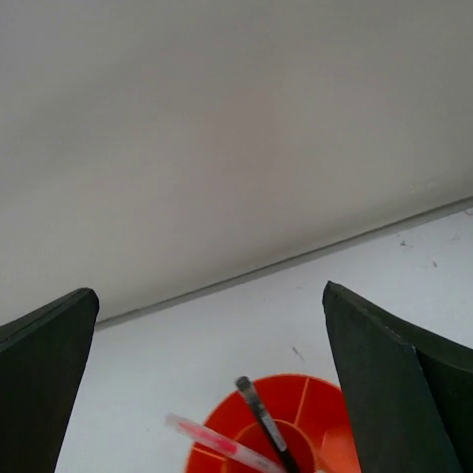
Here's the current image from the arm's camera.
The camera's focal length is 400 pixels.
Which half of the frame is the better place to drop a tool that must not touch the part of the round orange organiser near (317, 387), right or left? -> left
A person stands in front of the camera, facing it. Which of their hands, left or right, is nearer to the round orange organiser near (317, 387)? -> left
